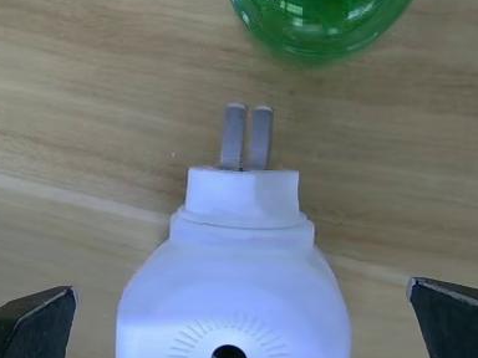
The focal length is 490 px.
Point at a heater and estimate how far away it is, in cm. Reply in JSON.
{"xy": [234, 336], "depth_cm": 10.1}
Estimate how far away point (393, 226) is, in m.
0.144
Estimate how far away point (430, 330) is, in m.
0.095
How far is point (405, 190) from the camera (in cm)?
14.1
